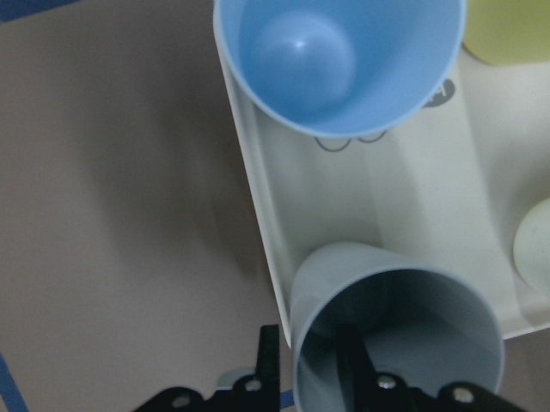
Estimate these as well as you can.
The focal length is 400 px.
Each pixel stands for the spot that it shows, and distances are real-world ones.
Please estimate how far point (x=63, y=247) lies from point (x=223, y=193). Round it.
~9 cm
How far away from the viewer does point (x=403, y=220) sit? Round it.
~22 cm
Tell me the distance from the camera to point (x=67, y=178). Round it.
~20 cm
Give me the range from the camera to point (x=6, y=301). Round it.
~20 cm
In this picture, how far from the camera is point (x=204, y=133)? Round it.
~20 cm
